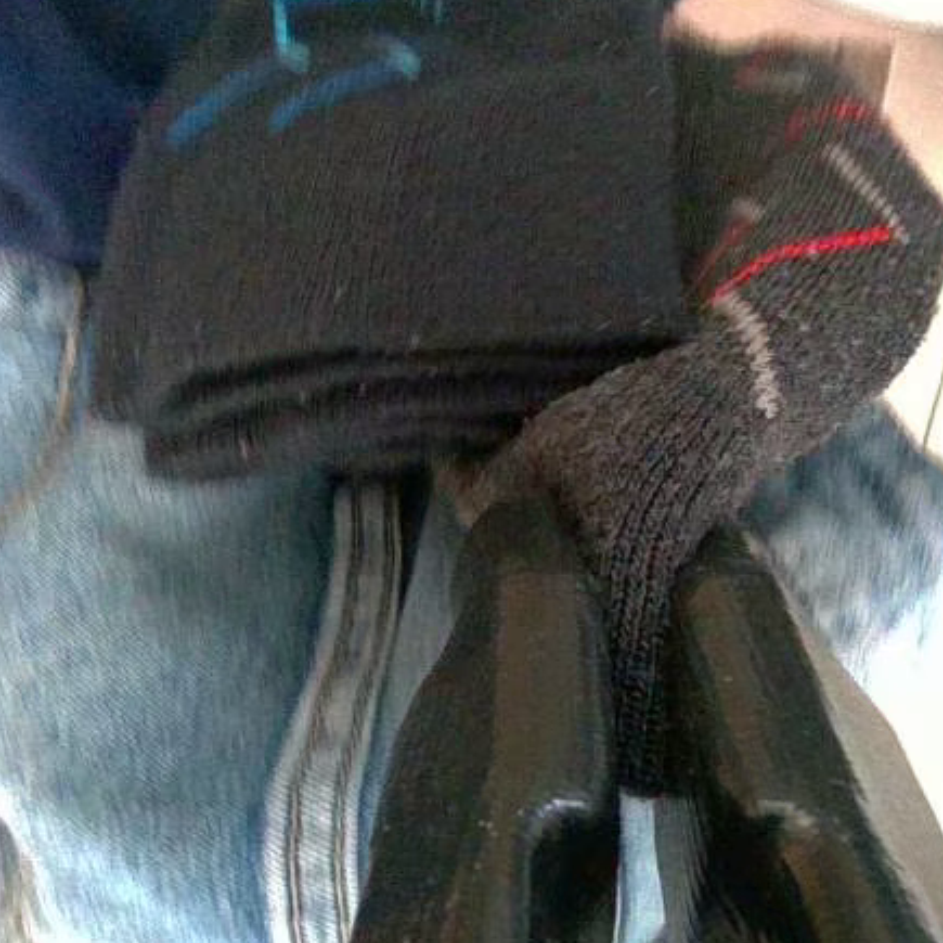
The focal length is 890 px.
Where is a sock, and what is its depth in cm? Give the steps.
Pixel: (399, 178)
Opposite edges: (114, 223), (674, 219)
Span in the image = √((674 - 114)² + (223 - 219)²) = 560 px
Physical span ≈ 7.3 cm
Depth = focal length · physical span / span in the image = 890 · 7.3 / 560 = 11.6 cm
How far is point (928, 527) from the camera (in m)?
0.111
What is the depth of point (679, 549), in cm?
7.8
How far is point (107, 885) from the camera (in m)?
0.113
